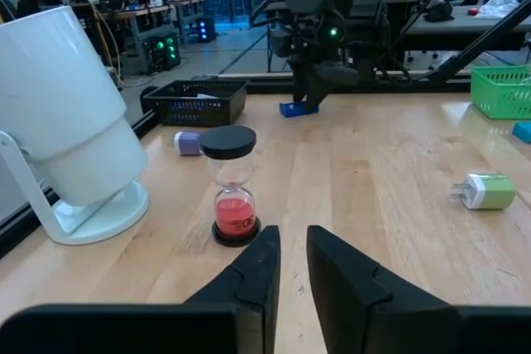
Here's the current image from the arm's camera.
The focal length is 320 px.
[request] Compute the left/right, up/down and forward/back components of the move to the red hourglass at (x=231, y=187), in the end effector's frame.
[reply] 3.5 cm to the left; 4.0 cm down; 15.1 cm forward.
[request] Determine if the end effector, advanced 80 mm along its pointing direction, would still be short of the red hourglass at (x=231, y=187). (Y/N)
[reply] Y.
